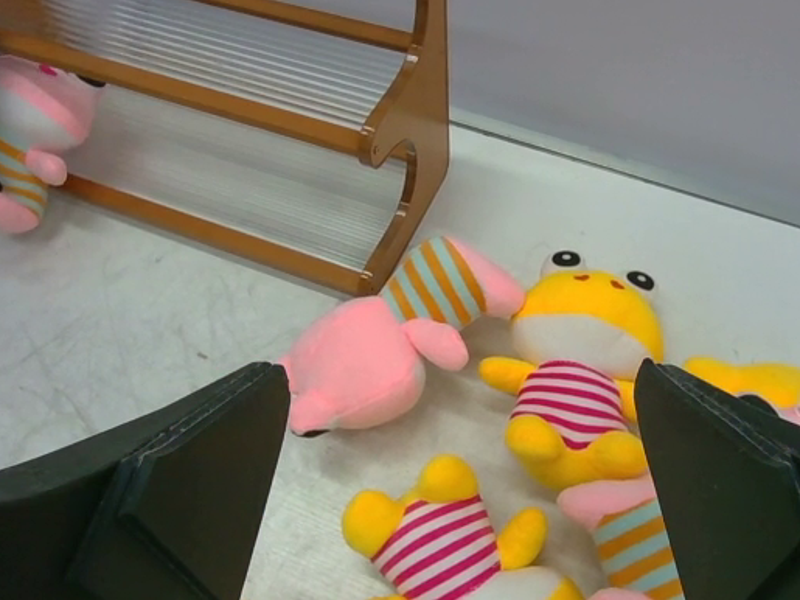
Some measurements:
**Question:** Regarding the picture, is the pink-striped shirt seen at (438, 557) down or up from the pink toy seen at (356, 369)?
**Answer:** down

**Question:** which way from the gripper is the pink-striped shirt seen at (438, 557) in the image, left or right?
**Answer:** left

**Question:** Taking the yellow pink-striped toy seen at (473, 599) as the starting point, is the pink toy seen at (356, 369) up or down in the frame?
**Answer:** up

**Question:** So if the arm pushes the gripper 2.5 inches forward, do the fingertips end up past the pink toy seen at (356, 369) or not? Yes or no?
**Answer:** no

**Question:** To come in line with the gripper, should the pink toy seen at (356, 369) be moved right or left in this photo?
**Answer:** right

